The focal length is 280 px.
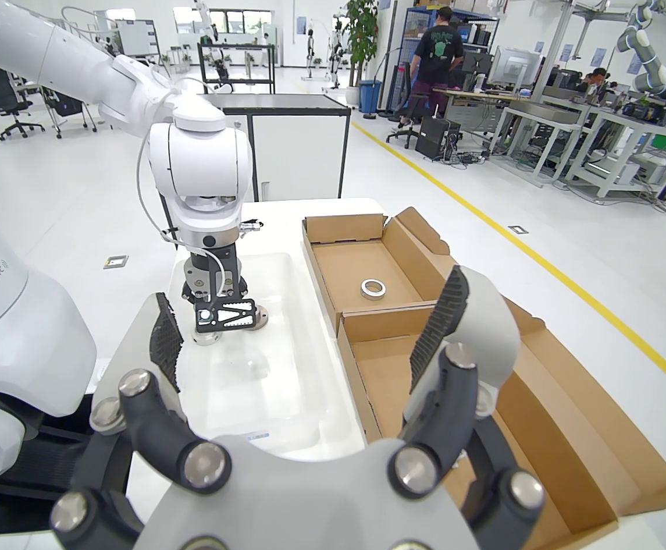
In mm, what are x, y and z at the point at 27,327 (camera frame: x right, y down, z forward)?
(-386, 67, 313)

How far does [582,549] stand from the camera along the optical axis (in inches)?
9.69

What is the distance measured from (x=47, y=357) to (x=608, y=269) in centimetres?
290.3

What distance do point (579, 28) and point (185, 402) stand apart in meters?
5.794

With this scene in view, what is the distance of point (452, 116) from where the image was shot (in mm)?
3642

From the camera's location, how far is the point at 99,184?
228.4cm

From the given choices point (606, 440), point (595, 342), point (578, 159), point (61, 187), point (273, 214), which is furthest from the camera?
point (578, 159)

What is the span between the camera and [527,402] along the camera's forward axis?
37.4 cm

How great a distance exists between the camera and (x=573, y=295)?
176.7 centimetres

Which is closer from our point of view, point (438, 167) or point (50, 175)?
point (50, 175)

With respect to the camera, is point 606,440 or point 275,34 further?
point 275,34

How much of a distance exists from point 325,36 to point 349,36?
1.774 ft

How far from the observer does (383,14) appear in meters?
4.788

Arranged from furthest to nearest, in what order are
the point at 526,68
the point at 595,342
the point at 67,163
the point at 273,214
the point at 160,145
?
the point at 526,68 > the point at 67,163 > the point at 595,342 > the point at 273,214 > the point at 160,145

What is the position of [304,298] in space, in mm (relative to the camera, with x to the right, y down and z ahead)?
(-63, 46, 555)

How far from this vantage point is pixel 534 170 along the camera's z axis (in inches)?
134.53

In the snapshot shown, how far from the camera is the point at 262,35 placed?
477.1cm

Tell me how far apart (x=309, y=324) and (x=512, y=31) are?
6371 millimetres

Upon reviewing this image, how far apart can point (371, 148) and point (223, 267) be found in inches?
156.46

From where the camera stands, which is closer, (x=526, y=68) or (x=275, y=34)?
(x=526, y=68)

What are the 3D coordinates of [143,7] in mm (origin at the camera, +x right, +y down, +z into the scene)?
(-3053, -4334, 4028)

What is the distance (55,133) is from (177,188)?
5.082 meters

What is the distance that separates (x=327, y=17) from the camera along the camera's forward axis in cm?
490.3
